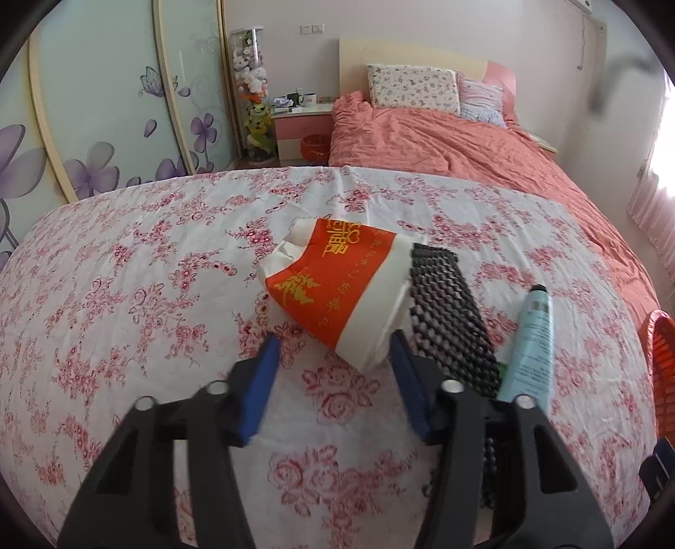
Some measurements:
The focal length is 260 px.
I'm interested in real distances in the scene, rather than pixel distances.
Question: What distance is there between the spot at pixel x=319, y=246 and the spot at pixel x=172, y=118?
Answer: Roughly 1470 millimeters.

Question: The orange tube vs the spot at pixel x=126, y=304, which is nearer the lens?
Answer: Can't see any orange tube.

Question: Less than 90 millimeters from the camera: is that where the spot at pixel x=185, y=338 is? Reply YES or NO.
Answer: NO.

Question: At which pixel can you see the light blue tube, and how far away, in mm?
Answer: x=531, y=342, 112 millimeters

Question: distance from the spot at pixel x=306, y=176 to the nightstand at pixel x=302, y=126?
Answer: Roughly 1538 millimeters.

